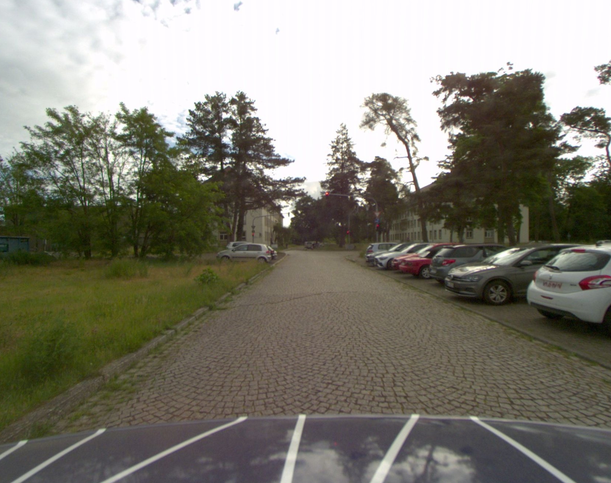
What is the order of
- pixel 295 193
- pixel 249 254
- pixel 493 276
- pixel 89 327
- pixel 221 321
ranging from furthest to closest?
pixel 295 193 > pixel 249 254 > pixel 493 276 > pixel 221 321 > pixel 89 327

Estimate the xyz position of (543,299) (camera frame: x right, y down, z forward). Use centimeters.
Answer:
(434, 105, 612)

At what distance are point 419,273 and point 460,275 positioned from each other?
16.8 feet

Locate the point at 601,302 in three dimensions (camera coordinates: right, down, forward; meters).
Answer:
(4.56, 0.95, 5.17)

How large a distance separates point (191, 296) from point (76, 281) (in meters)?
7.90

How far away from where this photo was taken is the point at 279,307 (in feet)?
28.5

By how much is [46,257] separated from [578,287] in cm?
2306

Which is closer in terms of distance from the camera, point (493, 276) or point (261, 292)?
point (493, 276)

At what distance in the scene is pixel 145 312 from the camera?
22.2 feet

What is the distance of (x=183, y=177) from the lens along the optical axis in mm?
21390

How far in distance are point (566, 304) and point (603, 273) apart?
2.38 feet

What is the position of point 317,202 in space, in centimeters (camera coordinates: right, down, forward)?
(272, -922, 7894)

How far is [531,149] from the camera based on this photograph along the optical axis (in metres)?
24.8

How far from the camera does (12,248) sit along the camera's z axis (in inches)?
768

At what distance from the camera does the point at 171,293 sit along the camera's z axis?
32.1 ft

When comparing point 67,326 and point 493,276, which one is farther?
point 493,276

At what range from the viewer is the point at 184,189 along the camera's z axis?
2167cm

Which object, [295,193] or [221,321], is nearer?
[221,321]

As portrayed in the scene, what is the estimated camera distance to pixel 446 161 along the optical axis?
156 ft

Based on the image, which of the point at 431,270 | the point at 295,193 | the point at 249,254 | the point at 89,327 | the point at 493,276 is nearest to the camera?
the point at 89,327

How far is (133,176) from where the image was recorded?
20451mm

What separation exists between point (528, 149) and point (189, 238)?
25.0 meters

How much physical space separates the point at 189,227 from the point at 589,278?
19304 millimetres
